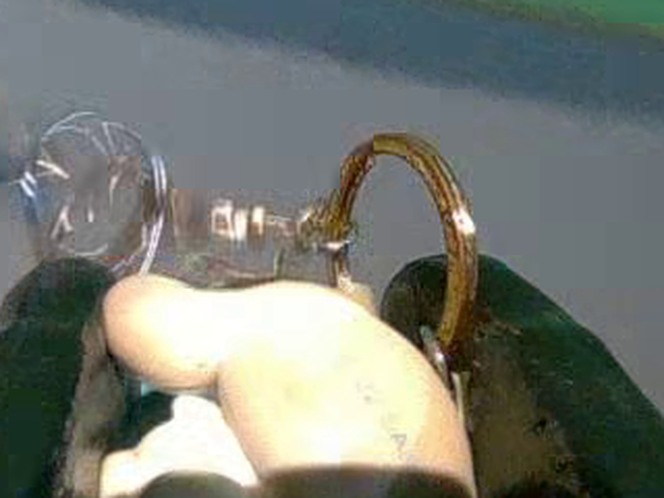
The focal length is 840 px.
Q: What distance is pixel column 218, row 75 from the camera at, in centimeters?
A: 20.2
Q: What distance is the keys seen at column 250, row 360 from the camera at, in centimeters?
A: 7.9
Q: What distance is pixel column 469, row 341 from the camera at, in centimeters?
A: 8.3
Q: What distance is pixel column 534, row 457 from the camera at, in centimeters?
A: 7.1
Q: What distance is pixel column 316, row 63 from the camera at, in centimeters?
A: 20.1
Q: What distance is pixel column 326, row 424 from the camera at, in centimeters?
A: 7.4
